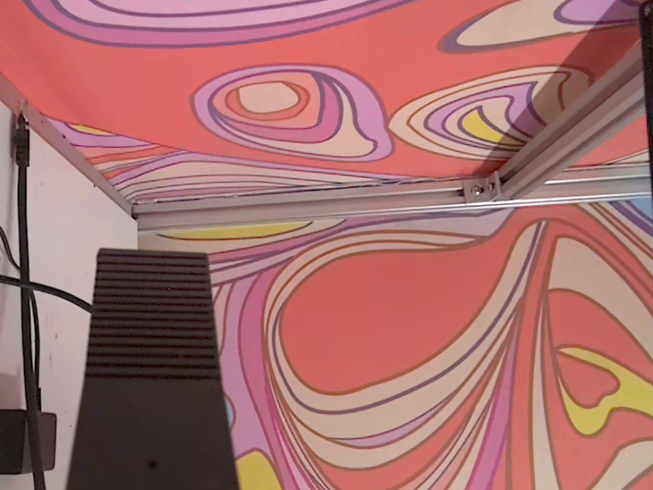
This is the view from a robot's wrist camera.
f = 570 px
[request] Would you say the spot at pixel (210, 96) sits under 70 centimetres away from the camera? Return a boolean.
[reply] True
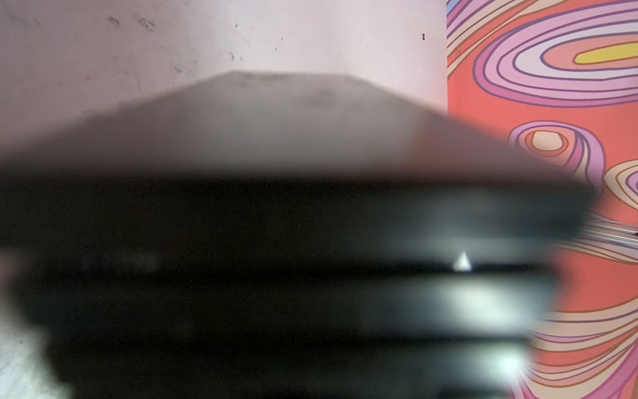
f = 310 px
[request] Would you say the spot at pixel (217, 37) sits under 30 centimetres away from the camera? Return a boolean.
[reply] True
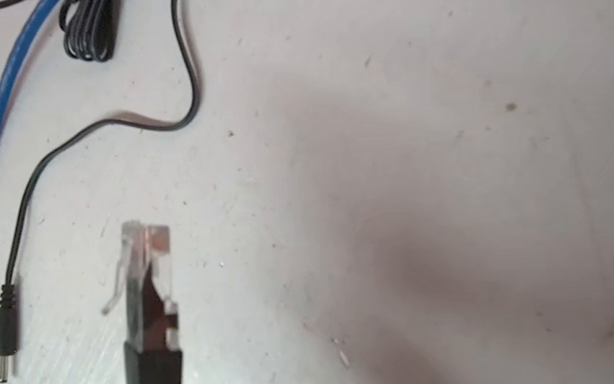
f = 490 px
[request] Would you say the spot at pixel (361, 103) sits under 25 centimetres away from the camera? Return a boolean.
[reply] True
